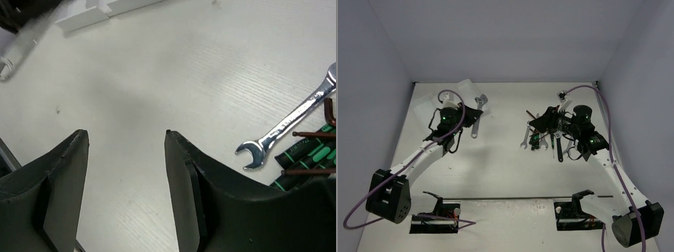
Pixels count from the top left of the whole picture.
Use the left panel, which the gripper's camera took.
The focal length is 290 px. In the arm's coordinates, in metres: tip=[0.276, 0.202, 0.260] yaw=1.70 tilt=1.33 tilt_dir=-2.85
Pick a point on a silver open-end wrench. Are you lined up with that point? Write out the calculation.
Silver open-end wrench: at (301, 115)
Where the gripper would land if it went straight down: (244, 187)
Error right in the picture ≈ 0.076 m
Error up in the picture ≈ 0.074 m
Picture right, in the arm's axes = (cos(yaw), sin(yaw)) = (cos(1.70), sin(1.70)) = (-0.129, 0.992)
Picture up, in the arm's axes = (-sin(yaw), cos(yaw)) = (-0.992, -0.129)
Move = error right · picture right + error up · picture up = 0.076 · (-0.129, 0.992) + 0.074 · (-0.992, -0.129) = (-0.083, 0.066) m
Target = tip + move = (0.276, 0.202) + (-0.083, 0.066) = (0.193, 0.268) m
Length of the move = √((-0.083)² + 0.066²) = 0.106 m
Lined up (within 0.02 m)? 0.106 ≥ 0.02, so no
